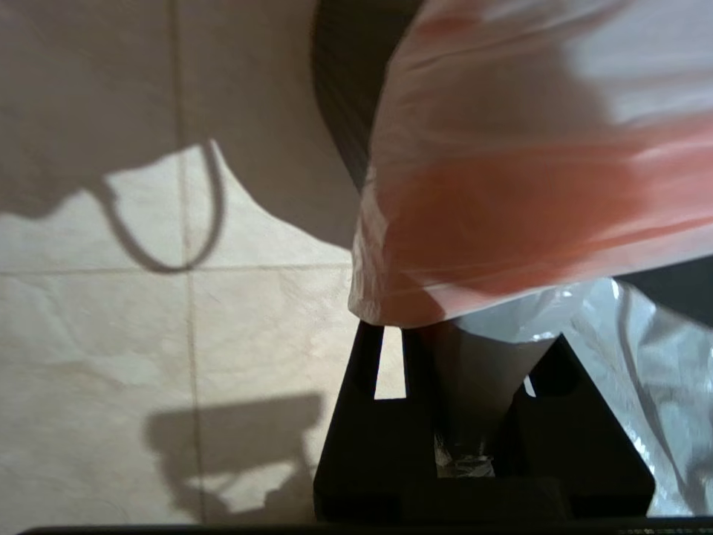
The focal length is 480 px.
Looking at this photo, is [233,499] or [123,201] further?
[233,499]

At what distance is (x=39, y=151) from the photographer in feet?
0.99

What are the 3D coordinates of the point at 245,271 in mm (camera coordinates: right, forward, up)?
(-82, 371, -3)

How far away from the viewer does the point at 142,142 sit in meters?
0.31

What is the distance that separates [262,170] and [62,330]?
0.603ft

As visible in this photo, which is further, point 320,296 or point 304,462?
point 304,462

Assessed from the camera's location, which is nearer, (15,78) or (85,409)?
(15,78)

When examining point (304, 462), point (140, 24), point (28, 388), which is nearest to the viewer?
point (140, 24)

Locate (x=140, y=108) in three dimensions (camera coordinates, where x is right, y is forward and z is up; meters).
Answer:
(-0.128, 0.302, 0.095)

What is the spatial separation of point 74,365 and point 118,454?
0.10 meters

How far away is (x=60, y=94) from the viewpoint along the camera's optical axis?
0.29 meters

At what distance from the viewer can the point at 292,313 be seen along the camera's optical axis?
39.9 centimetres

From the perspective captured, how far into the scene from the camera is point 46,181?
310mm

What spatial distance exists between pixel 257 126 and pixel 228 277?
115 millimetres

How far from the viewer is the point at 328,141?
0.34 metres

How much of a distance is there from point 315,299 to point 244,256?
2.66 inches

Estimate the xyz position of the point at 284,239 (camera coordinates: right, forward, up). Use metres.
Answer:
(-0.052, 0.366, 0.021)

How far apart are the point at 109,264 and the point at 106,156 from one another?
76 mm

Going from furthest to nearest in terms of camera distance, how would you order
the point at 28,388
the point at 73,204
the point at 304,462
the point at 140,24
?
the point at 304,462 > the point at 28,388 > the point at 73,204 > the point at 140,24

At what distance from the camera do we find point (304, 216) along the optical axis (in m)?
0.36

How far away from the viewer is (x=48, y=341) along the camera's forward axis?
36.3 cm

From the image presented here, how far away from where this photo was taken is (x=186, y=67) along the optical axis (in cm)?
29.6
